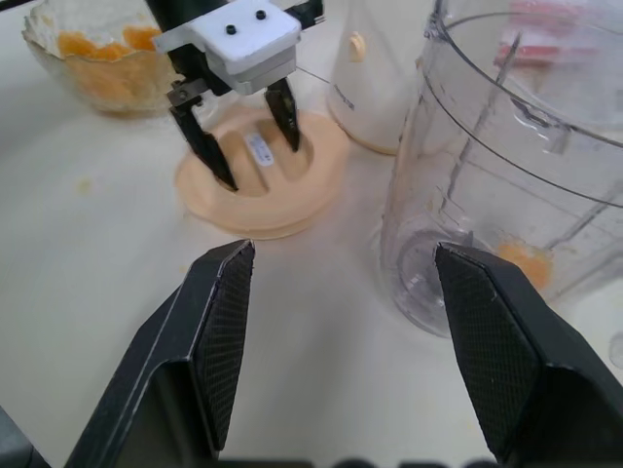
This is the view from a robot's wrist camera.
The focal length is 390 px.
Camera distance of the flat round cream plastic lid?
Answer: 11.9 inches
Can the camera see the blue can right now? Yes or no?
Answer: No
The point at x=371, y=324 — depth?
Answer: 10.0 inches
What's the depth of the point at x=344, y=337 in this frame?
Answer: 9.8 inches
